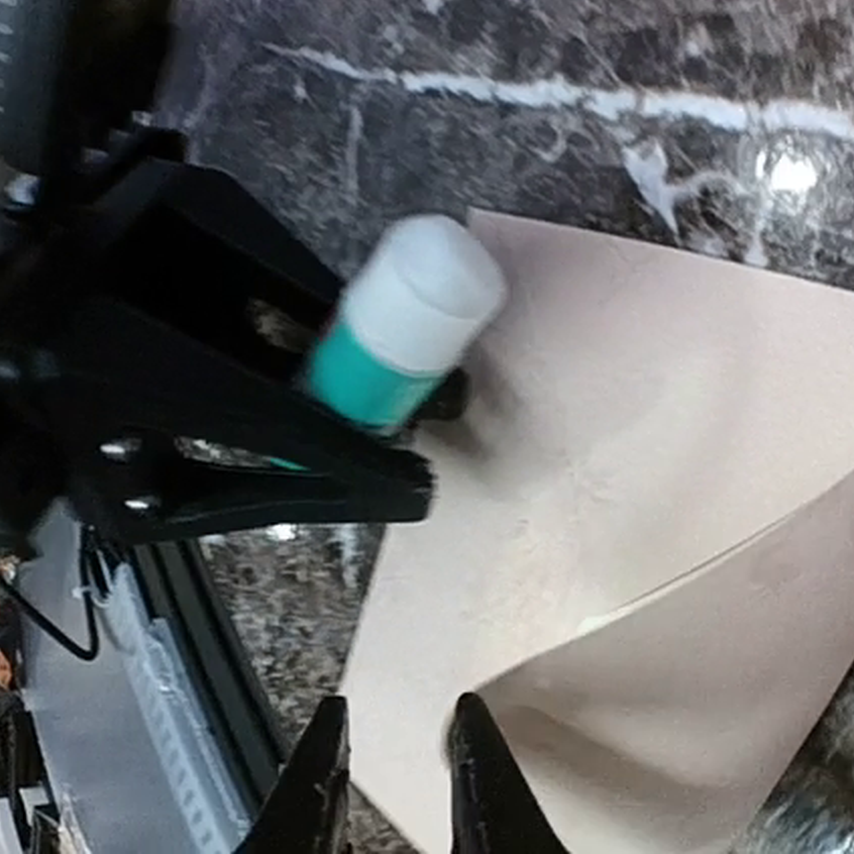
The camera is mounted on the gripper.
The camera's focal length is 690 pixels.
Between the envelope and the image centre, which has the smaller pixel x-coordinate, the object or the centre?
the centre
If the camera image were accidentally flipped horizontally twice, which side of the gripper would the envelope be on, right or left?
right
